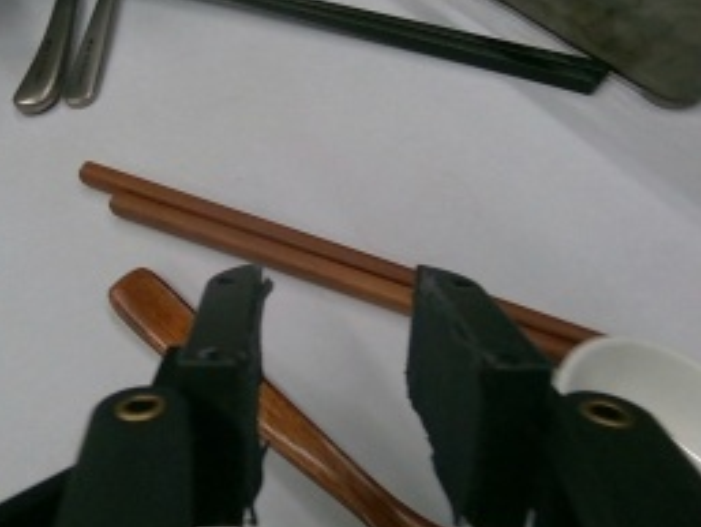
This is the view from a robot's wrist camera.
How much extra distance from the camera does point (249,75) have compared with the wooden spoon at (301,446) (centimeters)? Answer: The depth of point (249,75) minus the depth of the wooden spoon at (301,446) comes out to 9.4 centimetres.
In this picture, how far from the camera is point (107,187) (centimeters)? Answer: From the viewpoint of this photo, point (107,187) is 19.5 centimetres away.
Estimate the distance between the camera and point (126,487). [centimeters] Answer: Point (126,487) has a depth from the camera of 5.5 centimetres.
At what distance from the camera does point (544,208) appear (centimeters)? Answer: Point (544,208) appears at a camera distance of 18.9 centimetres.
